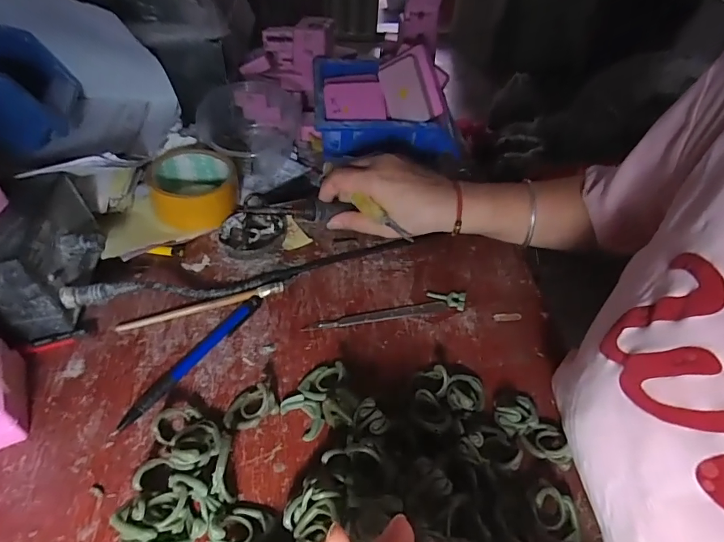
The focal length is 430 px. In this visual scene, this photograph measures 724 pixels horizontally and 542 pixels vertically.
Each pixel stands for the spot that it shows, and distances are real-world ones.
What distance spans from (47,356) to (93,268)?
83mm

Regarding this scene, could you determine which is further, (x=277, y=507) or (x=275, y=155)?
(x=275, y=155)

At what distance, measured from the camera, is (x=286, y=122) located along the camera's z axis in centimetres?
57.4

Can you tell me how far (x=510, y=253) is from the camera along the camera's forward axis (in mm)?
449

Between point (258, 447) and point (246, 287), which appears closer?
point (258, 447)

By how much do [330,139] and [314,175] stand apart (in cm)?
4.8

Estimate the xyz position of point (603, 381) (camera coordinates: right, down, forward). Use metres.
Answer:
(0.119, 0.055, 0.214)

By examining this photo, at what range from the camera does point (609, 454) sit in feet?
0.659

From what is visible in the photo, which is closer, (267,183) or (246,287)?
(246,287)

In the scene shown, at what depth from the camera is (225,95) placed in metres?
0.524

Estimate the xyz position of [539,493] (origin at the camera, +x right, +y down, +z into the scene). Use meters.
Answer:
(0.109, 0.137, 0.267)

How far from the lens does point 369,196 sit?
40.8 centimetres

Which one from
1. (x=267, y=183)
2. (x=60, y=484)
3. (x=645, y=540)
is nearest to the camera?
(x=645, y=540)

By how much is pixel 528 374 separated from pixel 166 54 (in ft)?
1.597

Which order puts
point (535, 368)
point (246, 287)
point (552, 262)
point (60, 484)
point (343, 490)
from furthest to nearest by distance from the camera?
point (552, 262) → point (246, 287) → point (535, 368) → point (60, 484) → point (343, 490)

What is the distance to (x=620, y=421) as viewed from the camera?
0.652 feet

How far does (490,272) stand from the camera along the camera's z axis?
43.6cm

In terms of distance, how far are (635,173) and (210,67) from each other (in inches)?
17.54

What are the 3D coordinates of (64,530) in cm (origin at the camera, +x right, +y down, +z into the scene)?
(-17.7, 15.4, 25.7)

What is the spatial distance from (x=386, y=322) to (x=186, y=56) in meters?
0.371

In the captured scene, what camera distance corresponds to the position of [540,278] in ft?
1.408

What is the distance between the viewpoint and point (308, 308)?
39.2 cm

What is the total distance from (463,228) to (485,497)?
232 mm
